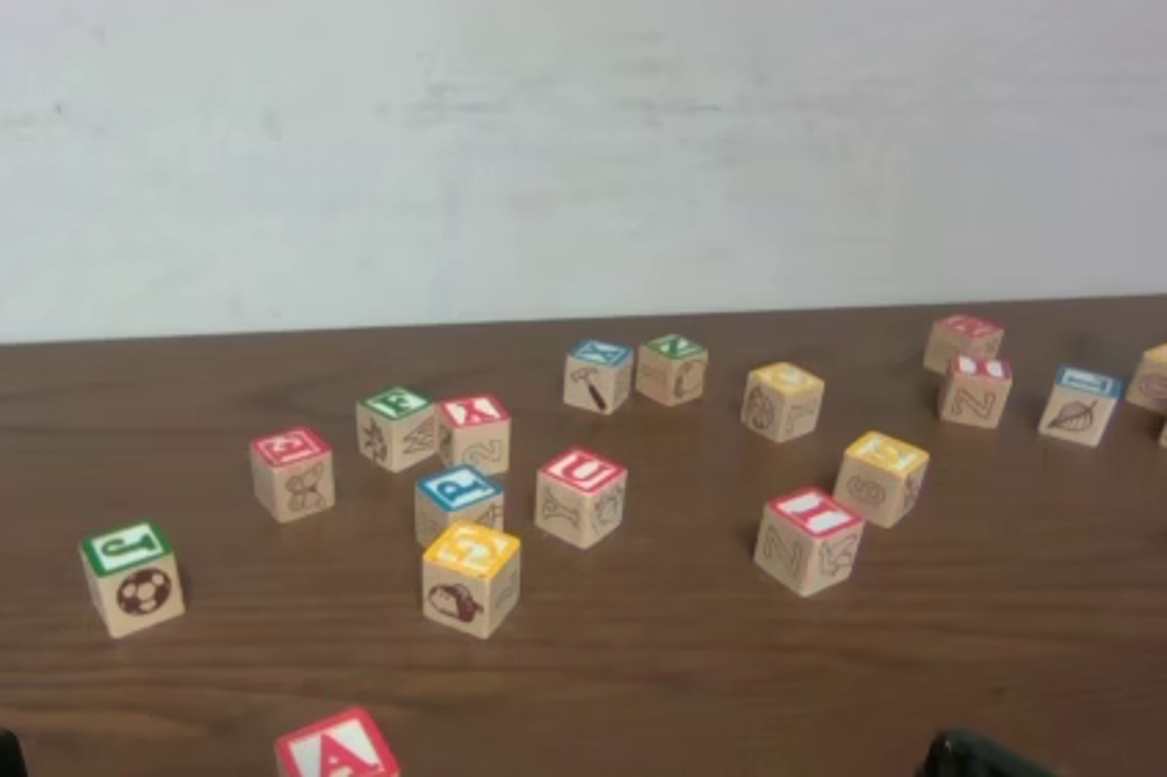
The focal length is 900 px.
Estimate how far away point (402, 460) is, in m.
0.462
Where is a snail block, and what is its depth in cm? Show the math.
Pixel: (1082, 396)
Opposite edges: (1070, 440), (1092, 374)
Size in the image = √((1092 − 1070)² + (440 − 374)²) = 70 px
Physical size ≈ 3.7 cm
Distance = focal length × physical size / size in the image = 900 × 3.7 / 70 = 47.6 cm
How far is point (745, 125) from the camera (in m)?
0.587
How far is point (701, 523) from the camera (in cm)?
42.4
